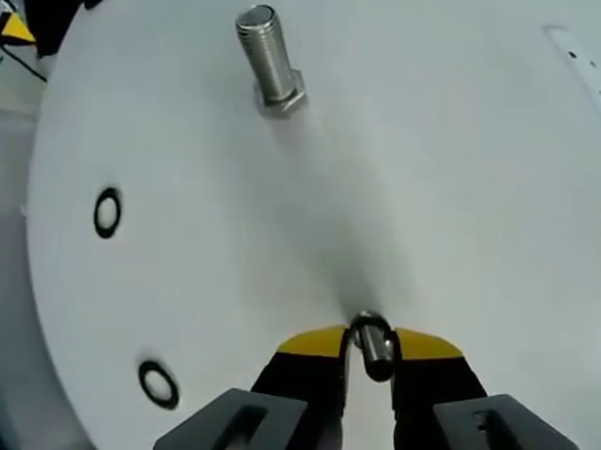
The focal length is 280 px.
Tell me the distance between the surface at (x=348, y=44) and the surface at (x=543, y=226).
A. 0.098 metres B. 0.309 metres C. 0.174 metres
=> C.
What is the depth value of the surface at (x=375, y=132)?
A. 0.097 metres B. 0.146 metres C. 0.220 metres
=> B.
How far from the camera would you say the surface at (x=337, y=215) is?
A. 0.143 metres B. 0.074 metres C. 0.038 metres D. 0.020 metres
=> A.
